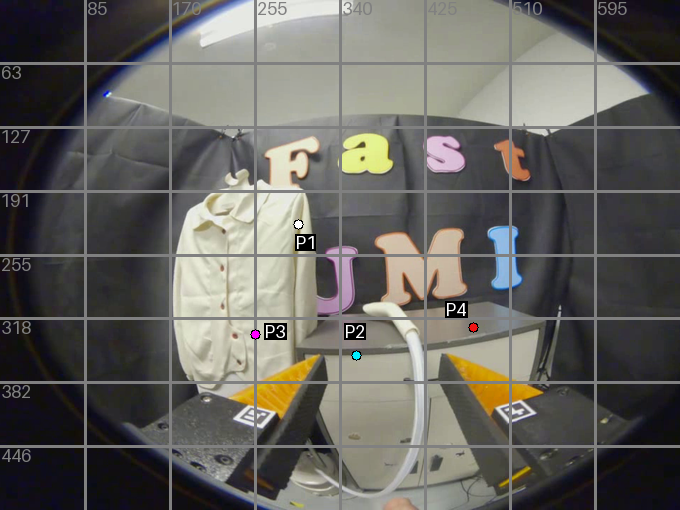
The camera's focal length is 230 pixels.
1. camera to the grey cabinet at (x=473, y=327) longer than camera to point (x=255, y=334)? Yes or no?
no
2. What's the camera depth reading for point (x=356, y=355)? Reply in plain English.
In camera coordinates, point (x=356, y=355) has a depth of 0.392 meters.
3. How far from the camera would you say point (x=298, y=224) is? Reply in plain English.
The depth of point (x=298, y=224) is 0.527 meters.
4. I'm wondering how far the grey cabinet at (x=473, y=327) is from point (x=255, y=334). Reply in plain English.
Taking depth into account, point (x=255, y=334) and the grey cabinet at (x=473, y=327) are 0.482 meters apart.
